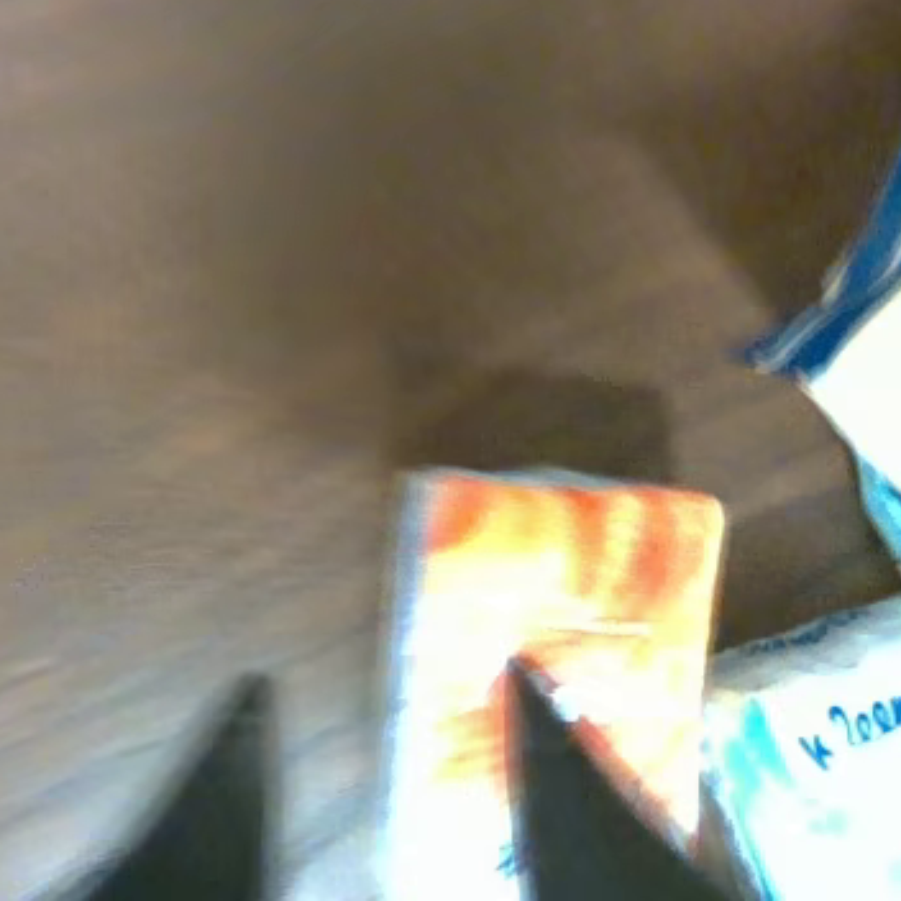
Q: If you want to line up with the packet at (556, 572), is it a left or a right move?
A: With respect to the fingers, the packet at (556, 572) is located on the right.
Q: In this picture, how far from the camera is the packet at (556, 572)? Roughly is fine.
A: From the viewpoint of this photo, the packet at (556, 572) is 14 centimetres away.
